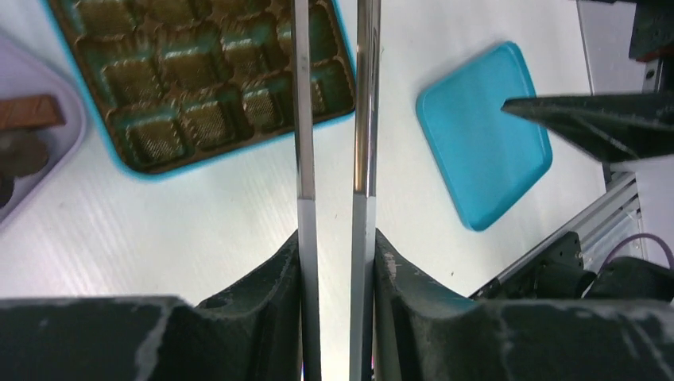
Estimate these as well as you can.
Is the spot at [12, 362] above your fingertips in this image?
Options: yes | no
no
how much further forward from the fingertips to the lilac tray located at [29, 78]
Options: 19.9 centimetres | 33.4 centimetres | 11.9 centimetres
11.9 centimetres
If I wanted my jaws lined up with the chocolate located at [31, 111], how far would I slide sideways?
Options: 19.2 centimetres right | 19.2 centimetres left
19.2 centimetres left
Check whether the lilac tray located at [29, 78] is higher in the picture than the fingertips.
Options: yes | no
yes
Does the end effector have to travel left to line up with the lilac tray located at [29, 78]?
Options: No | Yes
Yes
